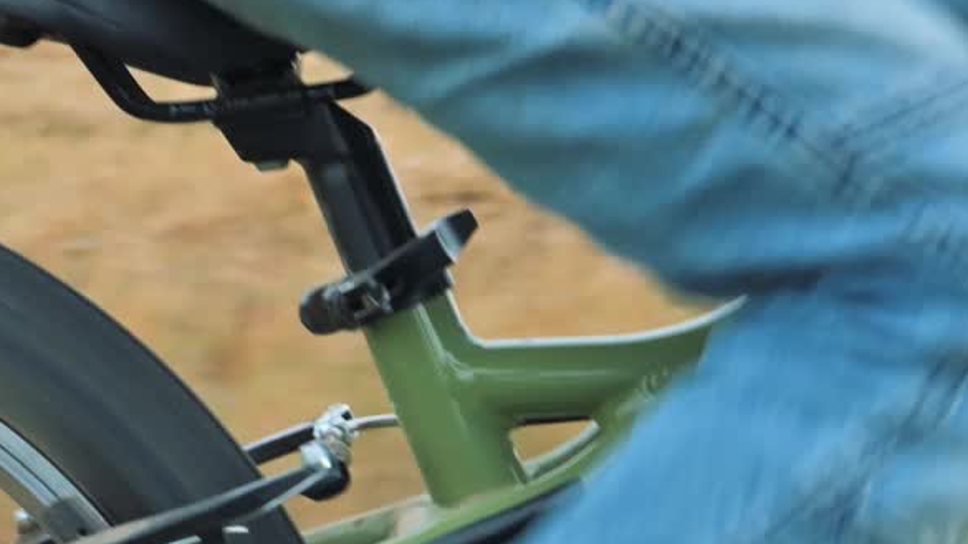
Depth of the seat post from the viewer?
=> About 115.3 centimetres
